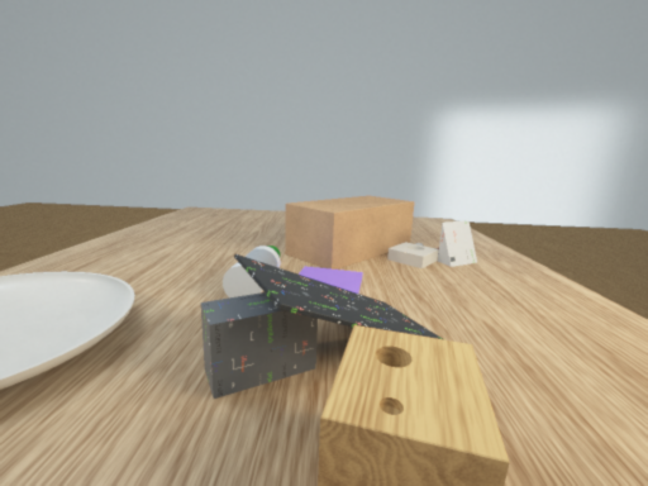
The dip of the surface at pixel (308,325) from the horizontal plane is 90 deg.
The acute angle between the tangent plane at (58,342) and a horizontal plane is 0 deg.
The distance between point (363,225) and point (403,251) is 9 centimetres.
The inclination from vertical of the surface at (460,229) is 24 deg.
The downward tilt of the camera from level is 15 deg.
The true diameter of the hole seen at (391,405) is 1 centimetre.
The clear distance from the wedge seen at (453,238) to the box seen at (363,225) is 9 centimetres.
